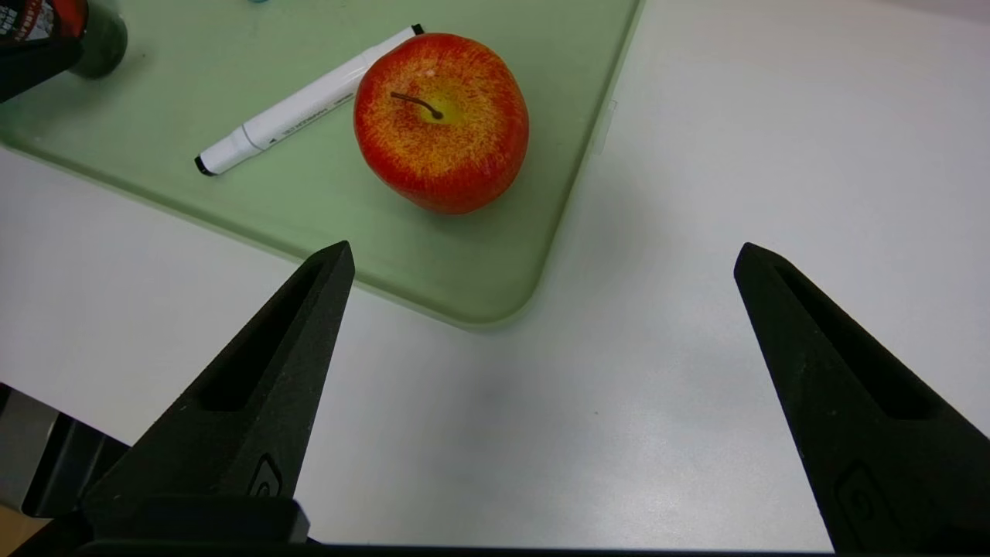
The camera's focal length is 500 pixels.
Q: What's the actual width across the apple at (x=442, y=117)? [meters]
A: 0.072
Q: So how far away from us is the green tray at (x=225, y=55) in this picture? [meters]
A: 0.306
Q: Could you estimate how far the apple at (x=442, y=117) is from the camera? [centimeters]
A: 21.6
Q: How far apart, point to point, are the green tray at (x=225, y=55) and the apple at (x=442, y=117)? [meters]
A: 0.183
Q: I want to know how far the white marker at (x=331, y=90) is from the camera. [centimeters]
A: 27.8
